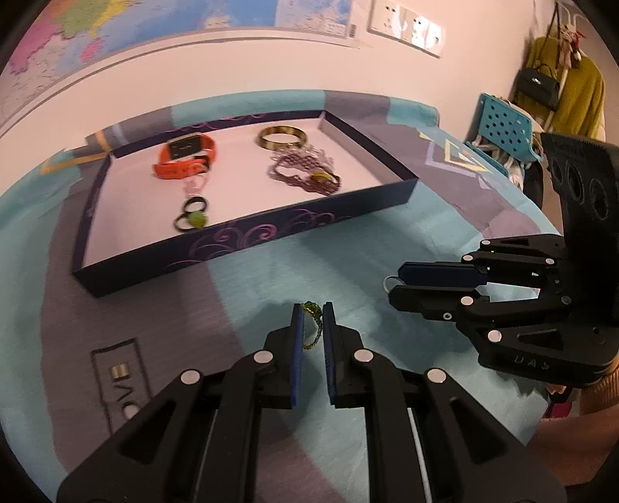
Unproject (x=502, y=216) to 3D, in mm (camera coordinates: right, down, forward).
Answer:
(263, -46, 247)

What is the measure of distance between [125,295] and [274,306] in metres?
0.108

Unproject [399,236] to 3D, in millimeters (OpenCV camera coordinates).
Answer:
(76, -11, 195)

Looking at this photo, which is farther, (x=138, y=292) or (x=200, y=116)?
(x=200, y=116)

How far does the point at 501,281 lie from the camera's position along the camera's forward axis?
0.123 meters

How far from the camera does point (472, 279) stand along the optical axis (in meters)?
0.125

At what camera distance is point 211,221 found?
0.580ft

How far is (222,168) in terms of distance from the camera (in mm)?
224

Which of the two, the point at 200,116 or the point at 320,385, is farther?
the point at 200,116

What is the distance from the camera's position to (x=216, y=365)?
0.368 ft

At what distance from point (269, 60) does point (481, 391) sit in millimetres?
466

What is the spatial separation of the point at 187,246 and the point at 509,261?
206 mm

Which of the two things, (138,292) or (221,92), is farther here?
(221,92)

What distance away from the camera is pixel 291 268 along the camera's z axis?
161mm

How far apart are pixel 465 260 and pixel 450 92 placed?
0.670 metres

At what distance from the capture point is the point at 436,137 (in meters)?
0.406

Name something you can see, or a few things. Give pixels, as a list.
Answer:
- small green beaded ring (312,323)

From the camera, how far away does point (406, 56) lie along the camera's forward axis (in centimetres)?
36.3
